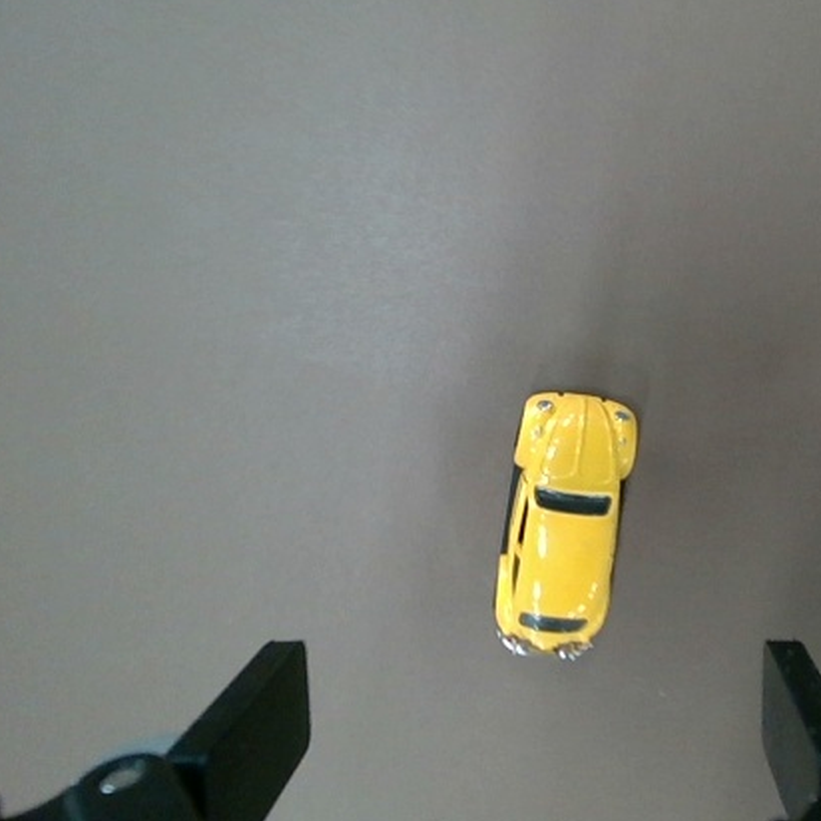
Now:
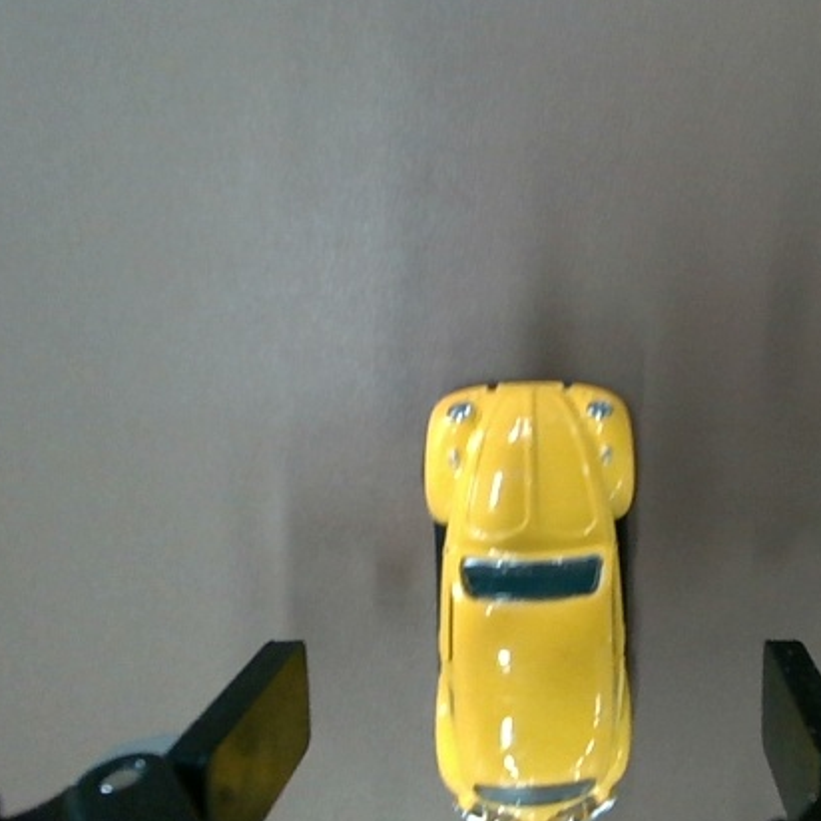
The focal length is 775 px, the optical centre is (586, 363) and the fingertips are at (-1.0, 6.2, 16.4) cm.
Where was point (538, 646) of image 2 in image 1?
[567, 539]
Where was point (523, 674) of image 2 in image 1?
[556, 554]
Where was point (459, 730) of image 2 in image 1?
[517, 584]
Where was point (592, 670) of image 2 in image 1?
[594, 563]
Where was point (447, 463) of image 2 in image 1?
[533, 434]
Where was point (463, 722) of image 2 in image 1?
[520, 579]
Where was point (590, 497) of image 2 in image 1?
[610, 464]
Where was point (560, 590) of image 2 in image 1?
[586, 511]
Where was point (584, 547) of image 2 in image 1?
[602, 491]
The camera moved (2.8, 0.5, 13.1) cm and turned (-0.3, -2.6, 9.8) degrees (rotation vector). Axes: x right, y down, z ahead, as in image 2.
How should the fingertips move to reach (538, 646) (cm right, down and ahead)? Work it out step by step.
Match in image 1: (567, 539)
Lens distortion: small
Without the rotation = (567, 539) rotated by (0.3, 2.6, -9.8) degrees = (632, 533)
Shift in y = 533 - 646 = -113 px
Pixels from centre = 533 - 363 = 170 px
Depth = (focal length * move down - pixels from centre * move ahead) / shift = (775 * 0.5 - 170 * 13.1) / (-113) = (387.5 - 2227) / (-113) = -1839.5 / (-113) = 16.3 cm
Right of the camera = (x - centre x) * depth / focal length = (538 - 586) * 16.3 / 775 = -1.0 cm
Down from the camera = (y - centre y) * depth / focal length = (646 - 363) * 16.3 / 775 = 6.0 cm
Offset = (right, down, depth) - fingertips = (-1.0, 6.0, 16.3) - (-1.0, 6.2, 16.4) = (0.0, -0.2, -0.1) cm
Would closing now pinch that exact spot? yes
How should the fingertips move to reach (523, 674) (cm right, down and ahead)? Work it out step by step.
Match in image 1: (556, 554)
Lens distortion: small
Without the rotation = (556, 554) rotated by (0.3, 2.6, -9.8) degrees = (624, 549)
Shift in y = 549 - 674 = -125 px
Pixels from centre = 549 - 363 = 186 px
Depth = (focal length * move down - pixels from centre * move ahead) / shift = (775 * 0.5 - 186 * 13.1) / (-125) = (387.5 - 2436.6) / (-125) = -2049.1 / (-125) = 16.4 cm
Right of the camera = (x - centre x) * depth / focal length = (523 - 586) * 16.4 / 775 = -1.3 cm
Down from the camera = (y - centre y) * depth / focal length = (674 - 363) * 16.4 / 775 = 6.6 cm
Offset = (right, down, depth) - fingertips = (-1.3, 6.6, 16.4) - (-1.0, 6.2, 16.4) = (-0.3, 0.4, 0.0) cm
Would closing now pinch that exact spot? yes
